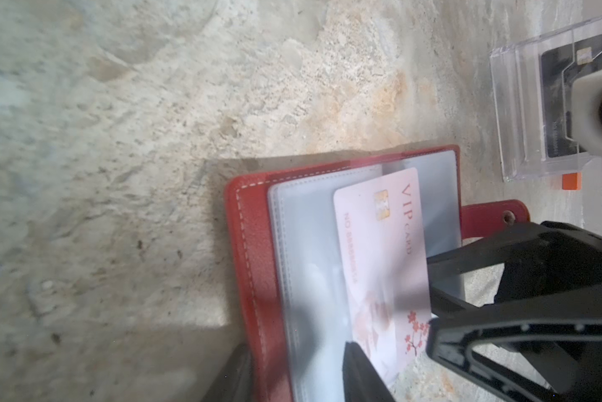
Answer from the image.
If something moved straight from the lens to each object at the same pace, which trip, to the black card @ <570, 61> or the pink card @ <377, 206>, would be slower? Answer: the black card
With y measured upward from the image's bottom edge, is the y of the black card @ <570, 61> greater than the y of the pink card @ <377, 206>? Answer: yes
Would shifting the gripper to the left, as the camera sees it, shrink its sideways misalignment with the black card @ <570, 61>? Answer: no
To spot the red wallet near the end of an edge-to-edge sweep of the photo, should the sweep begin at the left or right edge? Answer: left
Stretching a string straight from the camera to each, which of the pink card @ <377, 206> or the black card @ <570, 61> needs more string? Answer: the black card
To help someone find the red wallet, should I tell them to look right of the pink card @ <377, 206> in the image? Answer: yes
